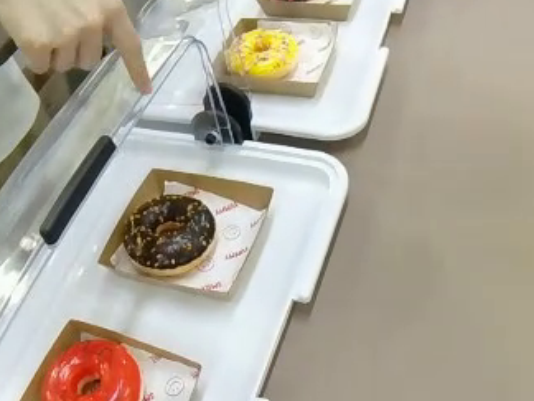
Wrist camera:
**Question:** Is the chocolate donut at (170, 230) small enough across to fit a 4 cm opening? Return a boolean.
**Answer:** false

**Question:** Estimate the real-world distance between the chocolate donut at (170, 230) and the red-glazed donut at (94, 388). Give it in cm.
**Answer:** 17.6

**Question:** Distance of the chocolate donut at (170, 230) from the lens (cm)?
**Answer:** 58.6

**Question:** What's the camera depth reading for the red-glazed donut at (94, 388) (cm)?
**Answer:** 50.0

